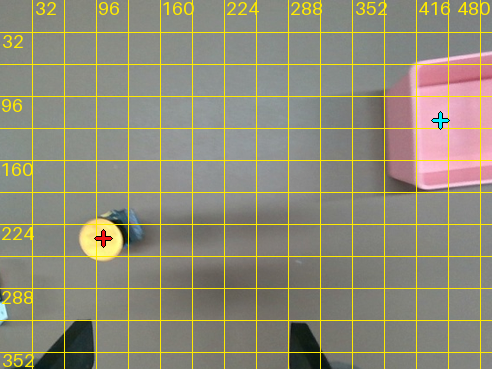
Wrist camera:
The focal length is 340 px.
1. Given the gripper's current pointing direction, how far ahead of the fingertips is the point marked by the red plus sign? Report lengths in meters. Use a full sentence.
Along the tool axis, the point marked by the red plus sign sits beyond the tool tip by 0.143 metres.
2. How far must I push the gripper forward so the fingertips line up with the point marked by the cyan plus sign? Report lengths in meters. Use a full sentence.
Looking down the gripper's axis, the fingertips are behind the point marked by the cyan plus sign by 0.202 metres.
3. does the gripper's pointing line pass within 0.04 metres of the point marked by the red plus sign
no
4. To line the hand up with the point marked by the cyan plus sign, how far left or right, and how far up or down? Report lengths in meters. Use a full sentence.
Lining the jaws up with the point marked by the cyan plus sign requires a translation of 0.249 metres to the right and 0.131 metres up.
